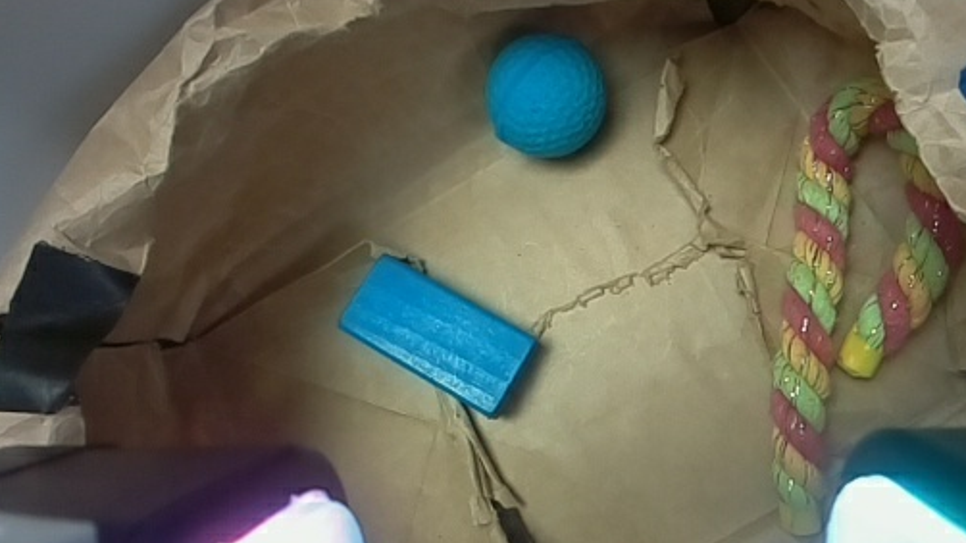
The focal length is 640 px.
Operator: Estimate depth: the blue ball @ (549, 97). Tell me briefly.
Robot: Relative to the camera, the blue ball @ (549, 97) sits at a depth of 20.2 cm.
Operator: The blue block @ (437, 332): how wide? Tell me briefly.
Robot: The blue block @ (437, 332) is approximately 3.0 cm in width.
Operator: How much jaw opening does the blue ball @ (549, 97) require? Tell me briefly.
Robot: A gripper closing on the blue ball @ (549, 97) needs an opening of about 4.1 cm.
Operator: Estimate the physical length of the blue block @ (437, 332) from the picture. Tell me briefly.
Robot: The longest visible dimension of the blue block @ (437, 332) is 6.3 cm.
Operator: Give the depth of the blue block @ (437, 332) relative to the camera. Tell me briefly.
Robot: Along the camera's viewing axis, the blue block @ (437, 332) is 21.1 cm out.
